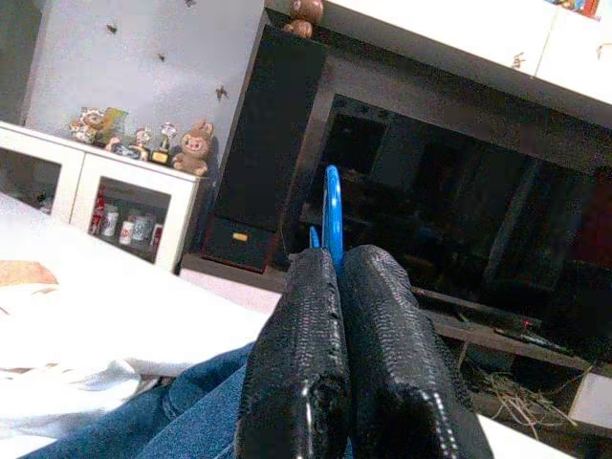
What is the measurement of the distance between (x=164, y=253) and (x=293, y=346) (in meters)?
1.270

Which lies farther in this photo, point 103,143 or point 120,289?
point 103,143

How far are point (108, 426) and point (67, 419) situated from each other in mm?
27

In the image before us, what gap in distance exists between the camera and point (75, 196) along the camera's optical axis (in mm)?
1212

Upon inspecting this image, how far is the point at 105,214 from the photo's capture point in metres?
1.284

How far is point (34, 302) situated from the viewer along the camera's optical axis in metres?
0.316

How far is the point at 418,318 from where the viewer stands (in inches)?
2.57

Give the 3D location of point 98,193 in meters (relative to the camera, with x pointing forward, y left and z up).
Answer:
(1.241, 0.666, 0.100)

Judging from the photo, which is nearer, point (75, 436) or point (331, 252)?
point (331, 252)

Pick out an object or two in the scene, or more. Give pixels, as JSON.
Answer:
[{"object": "blue wire", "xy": [333, 205]}]

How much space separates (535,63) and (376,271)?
163.2 centimetres

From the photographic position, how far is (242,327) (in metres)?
0.571

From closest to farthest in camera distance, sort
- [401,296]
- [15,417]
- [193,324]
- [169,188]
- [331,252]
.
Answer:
[401,296] → [331,252] → [15,417] → [193,324] → [169,188]

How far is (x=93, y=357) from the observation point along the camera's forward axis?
28.7 centimetres

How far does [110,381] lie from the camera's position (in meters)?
0.293

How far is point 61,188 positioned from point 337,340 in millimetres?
1388

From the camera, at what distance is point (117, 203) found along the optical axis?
1267 mm

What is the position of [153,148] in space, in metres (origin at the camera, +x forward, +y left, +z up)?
(1.522, 0.603, 0.299)
